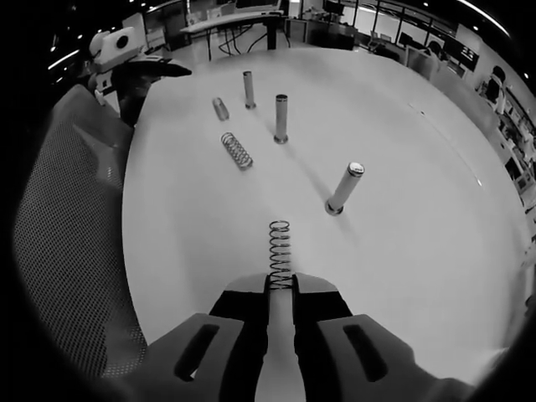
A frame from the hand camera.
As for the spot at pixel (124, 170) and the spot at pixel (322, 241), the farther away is the spot at pixel (124, 170).
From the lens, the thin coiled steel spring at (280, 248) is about 14 centimeters away.
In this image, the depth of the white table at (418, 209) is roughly 16 centimeters.
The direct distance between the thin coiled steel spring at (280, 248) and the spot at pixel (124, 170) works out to 26 centimeters.
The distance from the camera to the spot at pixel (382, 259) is 13 centimeters.
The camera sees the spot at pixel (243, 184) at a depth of 17 centimeters.
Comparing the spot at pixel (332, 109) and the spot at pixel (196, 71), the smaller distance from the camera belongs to the spot at pixel (332, 109).
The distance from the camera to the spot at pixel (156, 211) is 16 centimeters.
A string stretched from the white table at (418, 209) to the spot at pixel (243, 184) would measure 20 centimeters.
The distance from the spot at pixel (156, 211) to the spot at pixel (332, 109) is 28 centimeters.
